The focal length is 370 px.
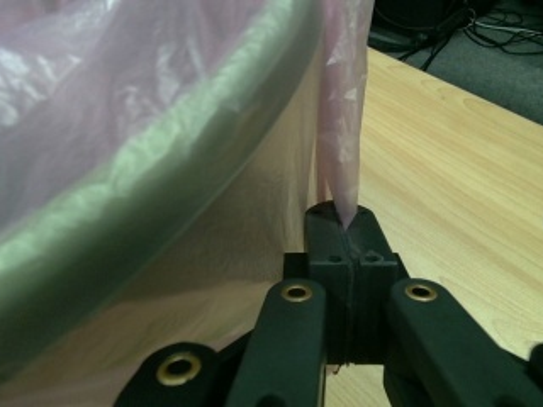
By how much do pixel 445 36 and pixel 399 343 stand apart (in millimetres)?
1760

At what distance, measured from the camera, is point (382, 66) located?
0.387 metres

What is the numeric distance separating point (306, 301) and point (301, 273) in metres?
0.020

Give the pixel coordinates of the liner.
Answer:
(345, 128)

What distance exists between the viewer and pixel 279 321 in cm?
6.1

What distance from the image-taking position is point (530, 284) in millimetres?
222

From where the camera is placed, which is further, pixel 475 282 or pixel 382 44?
pixel 382 44

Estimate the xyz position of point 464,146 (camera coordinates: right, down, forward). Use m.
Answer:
(0.165, -0.049, 0.301)

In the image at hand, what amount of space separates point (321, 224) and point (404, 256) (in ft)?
0.566

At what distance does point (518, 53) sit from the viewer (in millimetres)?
1426

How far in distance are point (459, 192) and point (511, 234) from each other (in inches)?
1.89

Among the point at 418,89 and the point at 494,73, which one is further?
the point at 494,73

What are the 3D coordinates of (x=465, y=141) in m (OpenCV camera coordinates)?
(0.168, -0.054, 0.304)

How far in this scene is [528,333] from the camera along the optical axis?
20.4 cm

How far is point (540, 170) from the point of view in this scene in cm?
27.4

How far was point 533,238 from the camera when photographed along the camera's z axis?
9.46 inches

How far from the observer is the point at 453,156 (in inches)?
11.64

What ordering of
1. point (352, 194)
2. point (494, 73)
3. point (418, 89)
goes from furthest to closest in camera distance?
point (494, 73) → point (418, 89) → point (352, 194)
